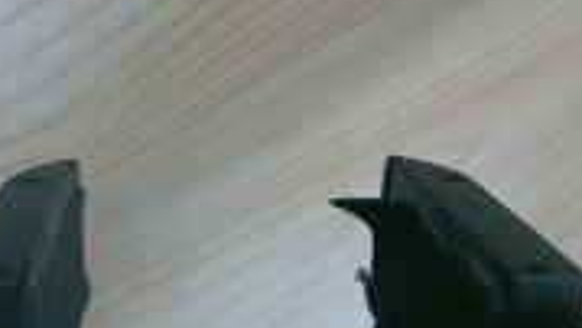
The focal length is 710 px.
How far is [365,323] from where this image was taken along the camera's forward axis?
20.6 cm

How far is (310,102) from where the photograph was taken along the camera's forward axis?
0.21 m

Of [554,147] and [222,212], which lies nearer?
[222,212]

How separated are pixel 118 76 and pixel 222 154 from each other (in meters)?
0.04

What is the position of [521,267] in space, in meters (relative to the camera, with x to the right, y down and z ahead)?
(0.026, 0.012, 0.083)

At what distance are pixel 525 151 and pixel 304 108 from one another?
7.4cm

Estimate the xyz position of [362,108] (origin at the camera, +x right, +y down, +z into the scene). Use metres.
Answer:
(0.020, -0.016, 0.219)

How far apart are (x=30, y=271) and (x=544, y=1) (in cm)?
21.2

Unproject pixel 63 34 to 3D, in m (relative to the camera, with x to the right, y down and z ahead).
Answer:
(-0.063, -0.036, 0.192)

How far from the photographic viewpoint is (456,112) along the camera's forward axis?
0.753 feet

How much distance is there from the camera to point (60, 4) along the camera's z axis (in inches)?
7.59

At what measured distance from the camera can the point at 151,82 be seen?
7.78 inches

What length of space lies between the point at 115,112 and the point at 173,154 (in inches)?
0.79

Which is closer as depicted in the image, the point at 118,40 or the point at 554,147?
the point at 118,40

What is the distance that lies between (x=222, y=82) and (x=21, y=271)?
0.437ft

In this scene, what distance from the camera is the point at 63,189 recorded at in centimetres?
10.5

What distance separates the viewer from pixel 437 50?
231mm

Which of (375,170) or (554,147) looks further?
(554,147)

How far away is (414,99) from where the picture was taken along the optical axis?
0.23 meters

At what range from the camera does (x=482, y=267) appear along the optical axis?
8.7cm

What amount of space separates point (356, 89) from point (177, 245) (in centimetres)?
7.2
